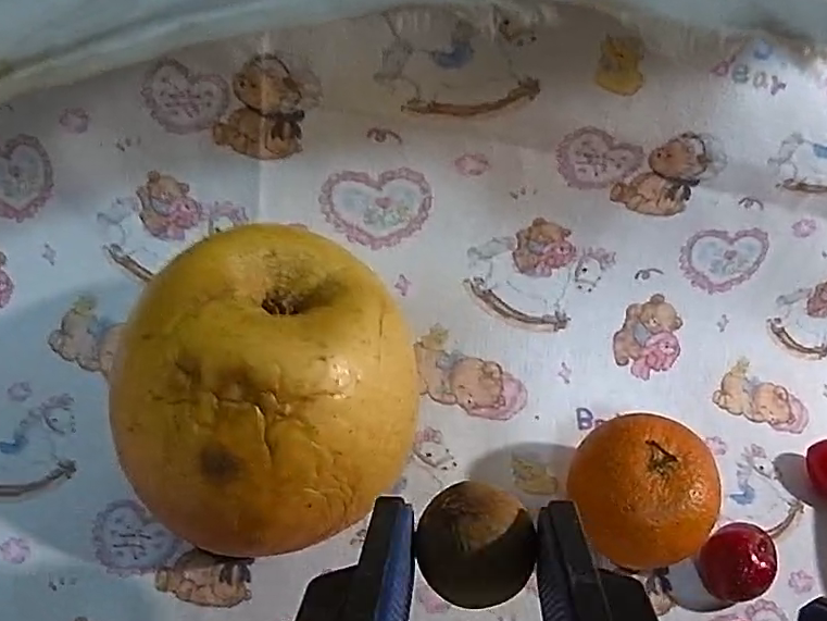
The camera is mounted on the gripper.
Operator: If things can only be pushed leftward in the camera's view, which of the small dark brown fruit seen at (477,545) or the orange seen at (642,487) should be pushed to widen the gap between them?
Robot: The small dark brown fruit
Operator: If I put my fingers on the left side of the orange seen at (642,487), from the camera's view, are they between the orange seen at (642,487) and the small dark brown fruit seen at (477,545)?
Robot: Yes
